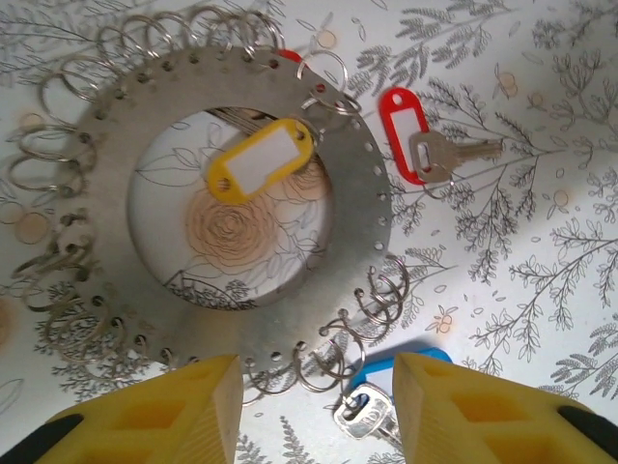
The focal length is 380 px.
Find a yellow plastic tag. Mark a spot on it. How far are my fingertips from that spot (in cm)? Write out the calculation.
Where the fingertips would meet: at (319, 370), depth ≈ 9.4 cm
Yellow plastic tag: at (280, 149), depth ≈ 16.2 cm
Forward = object depth − fingertip depth = 16.2 − 9.4 = 6.8 cm
Right of the fingertips ≈ -1.6 cm
Down from the fingertips ≈ -7.0 cm
Straight-line distance = √(forward² + right² + down²) = √(6.8² + (-1.6)² + (-7.0)²) = 9.9 cm
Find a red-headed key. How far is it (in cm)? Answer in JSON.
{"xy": [402, 115], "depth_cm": 18.4}
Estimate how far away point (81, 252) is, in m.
0.151
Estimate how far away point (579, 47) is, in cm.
21.0
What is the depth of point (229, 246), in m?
0.164
